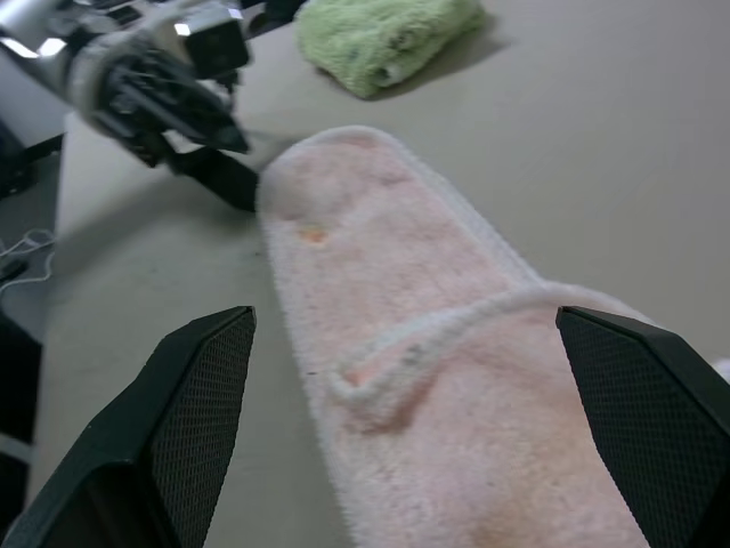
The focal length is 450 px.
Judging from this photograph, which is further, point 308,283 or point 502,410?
point 308,283

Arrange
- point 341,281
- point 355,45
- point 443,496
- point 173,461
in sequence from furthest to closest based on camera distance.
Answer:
1. point 355,45
2. point 341,281
3. point 443,496
4. point 173,461

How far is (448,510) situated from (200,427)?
106mm

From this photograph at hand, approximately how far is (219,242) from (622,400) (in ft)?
0.82

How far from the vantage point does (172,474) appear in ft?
0.20

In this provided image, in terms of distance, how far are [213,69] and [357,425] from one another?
0.767 ft

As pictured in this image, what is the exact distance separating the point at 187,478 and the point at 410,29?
0.37 m

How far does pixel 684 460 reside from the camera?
0.207 feet

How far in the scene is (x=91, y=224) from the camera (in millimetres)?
339

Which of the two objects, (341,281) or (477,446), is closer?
(477,446)

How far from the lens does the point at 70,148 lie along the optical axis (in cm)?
45.1

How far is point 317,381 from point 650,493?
13.7 cm

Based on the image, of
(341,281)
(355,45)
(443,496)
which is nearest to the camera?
(443,496)

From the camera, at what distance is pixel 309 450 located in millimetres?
174

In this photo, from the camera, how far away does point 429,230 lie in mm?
232

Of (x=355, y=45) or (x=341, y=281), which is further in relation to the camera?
(x=355, y=45)

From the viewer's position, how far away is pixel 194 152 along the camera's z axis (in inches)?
11.87

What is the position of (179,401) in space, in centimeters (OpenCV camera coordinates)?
(-2.6, 1.8, 6.4)

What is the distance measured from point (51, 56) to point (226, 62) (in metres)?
0.10

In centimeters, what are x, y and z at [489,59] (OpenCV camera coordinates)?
(10.5, -17.6, 36.7)

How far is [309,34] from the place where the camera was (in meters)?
0.38

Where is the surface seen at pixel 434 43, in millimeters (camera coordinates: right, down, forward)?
(61, -192, 373)

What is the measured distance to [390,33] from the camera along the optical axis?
0.35 metres
